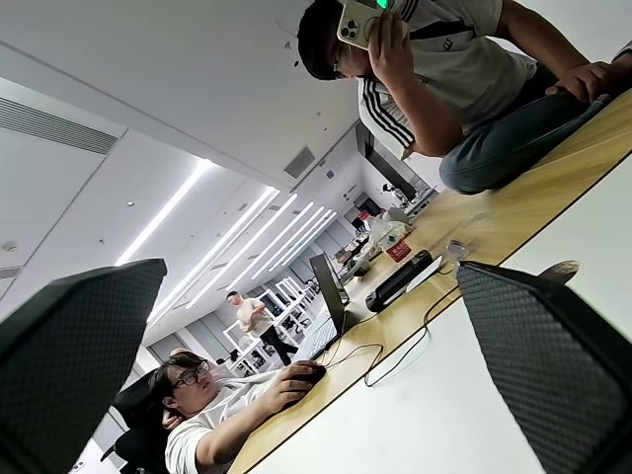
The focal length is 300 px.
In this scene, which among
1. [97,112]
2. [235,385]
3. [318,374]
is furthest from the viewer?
[97,112]

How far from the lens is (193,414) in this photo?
1.065 meters

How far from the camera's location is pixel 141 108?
81.96 inches

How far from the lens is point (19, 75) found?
145.9 cm

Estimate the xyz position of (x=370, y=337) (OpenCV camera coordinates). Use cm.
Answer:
(11.7, 18.1, 63.8)

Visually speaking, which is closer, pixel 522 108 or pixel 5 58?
pixel 522 108

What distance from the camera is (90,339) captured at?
5.9cm

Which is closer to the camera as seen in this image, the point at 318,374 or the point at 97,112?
the point at 318,374

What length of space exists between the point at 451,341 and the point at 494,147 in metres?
0.640

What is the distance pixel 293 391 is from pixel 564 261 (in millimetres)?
545

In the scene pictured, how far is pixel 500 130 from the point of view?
78.8 cm

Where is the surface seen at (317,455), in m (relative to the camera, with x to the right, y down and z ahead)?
(0.002, 0.268, 0.396)

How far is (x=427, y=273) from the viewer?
2.217 ft

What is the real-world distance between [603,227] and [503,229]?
0.241m

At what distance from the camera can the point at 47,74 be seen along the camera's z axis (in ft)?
5.063

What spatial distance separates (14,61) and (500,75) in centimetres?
212.1

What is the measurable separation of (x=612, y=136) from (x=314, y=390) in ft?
2.335

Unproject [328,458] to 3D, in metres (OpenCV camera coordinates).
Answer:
(0.015, 0.255, 0.371)

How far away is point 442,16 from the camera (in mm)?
892

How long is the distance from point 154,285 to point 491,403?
0.274m

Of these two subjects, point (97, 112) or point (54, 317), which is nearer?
point (54, 317)

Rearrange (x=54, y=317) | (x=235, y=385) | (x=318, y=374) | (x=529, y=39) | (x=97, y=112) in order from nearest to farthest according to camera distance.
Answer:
1. (x=54, y=317)
2. (x=318, y=374)
3. (x=529, y=39)
4. (x=235, y=385)
5. (x=97, y=112)

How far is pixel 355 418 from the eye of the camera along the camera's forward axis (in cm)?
39.6
